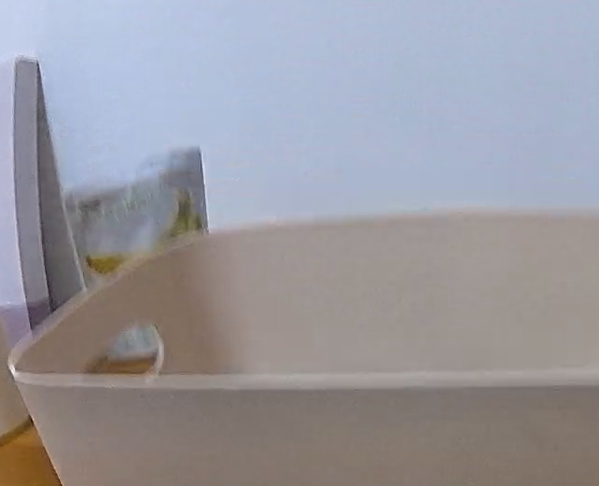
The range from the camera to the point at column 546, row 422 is 18.0 cm.
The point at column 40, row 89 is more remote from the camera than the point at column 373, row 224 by 43.0 cm.
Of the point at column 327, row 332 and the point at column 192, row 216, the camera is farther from the point at column 192, row 216.
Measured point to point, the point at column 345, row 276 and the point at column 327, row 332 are 3.8 cm apart.
